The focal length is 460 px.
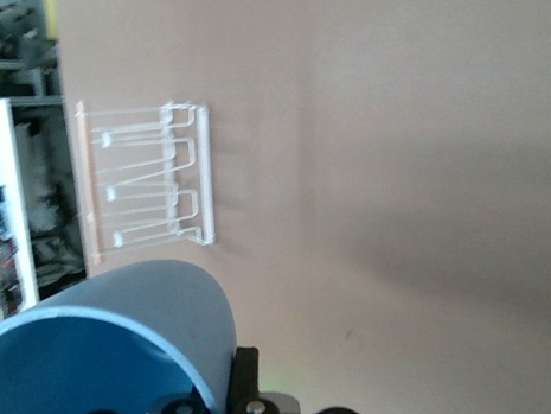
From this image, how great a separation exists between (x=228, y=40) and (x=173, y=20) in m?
0.169

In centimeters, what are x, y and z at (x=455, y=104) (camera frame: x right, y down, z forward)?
(16.1, -9.1, 41.4)

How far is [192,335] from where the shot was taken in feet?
0.427

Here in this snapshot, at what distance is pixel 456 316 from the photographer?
45.0 cm

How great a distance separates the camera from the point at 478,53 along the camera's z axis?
0.390 m

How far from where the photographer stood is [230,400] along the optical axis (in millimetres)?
126

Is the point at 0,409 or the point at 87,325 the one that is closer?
the point at 0,409

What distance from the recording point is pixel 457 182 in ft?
1.393

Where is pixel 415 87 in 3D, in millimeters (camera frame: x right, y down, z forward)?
(134, -115, 442)

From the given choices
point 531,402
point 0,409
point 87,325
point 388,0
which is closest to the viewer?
point 0,409

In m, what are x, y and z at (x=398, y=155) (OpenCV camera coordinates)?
(0.125, -0.052, 0.472)

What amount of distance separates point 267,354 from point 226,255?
6.76 inches

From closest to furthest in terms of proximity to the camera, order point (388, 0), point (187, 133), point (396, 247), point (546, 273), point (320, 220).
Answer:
point (546, 273) < point (388, 0) < point (396, 247) < point (320, 220) < point (187, 133)

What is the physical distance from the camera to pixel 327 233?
1.875ft

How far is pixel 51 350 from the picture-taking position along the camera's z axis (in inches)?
6.49

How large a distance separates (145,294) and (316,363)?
0.542 metres

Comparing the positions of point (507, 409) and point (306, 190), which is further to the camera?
point (306, 190)

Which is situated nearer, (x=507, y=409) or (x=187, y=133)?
(x=507, y=409)

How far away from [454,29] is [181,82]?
0.505 meters

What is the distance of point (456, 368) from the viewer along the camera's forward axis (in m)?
0.460

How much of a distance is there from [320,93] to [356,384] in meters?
0.362

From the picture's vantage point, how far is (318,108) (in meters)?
0.547

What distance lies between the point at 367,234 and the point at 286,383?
1.019ft
